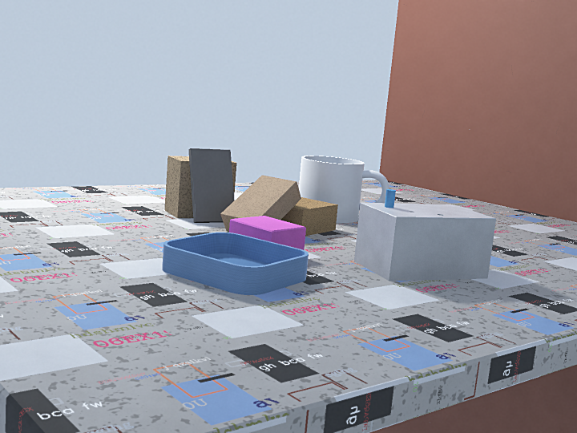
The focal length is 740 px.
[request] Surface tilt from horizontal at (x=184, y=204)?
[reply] 90 degrees
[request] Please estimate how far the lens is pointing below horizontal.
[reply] 10 degrees
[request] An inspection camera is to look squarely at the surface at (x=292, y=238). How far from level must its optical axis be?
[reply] 0 degrees
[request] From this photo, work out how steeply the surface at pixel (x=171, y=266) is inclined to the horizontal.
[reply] 90 degrees
